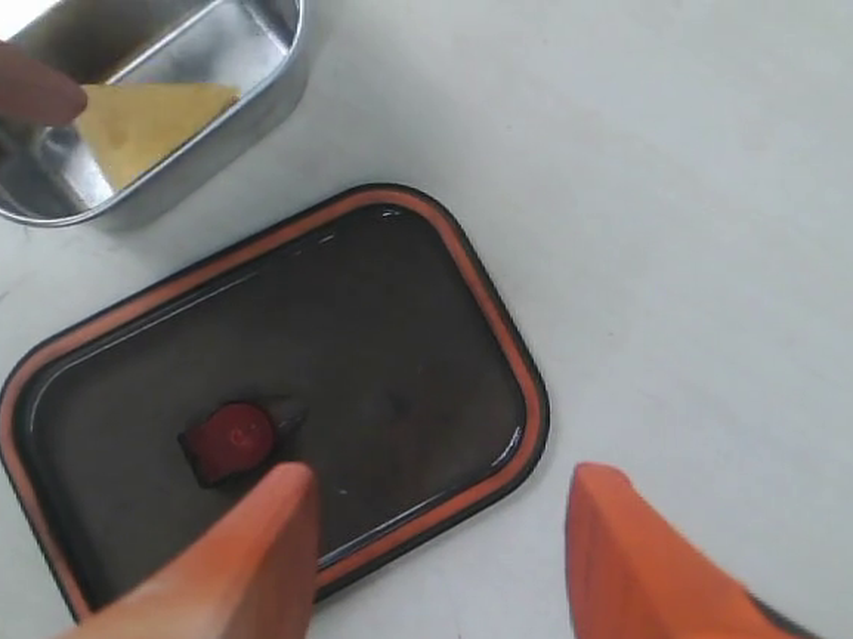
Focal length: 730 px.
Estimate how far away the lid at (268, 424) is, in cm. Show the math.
Actual span ≈ 21.9 cm
Edges: (40, 539), (503, 308)
Span in the image = √((503 − 40)² + (539 − 308)²) = 517 px
Distance from the camera = focal length × actual span / span in the image = 730 × 21.9 / 517 = 30.9 cm
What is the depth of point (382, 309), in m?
0.333
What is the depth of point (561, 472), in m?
0.330
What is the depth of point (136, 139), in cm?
32.2
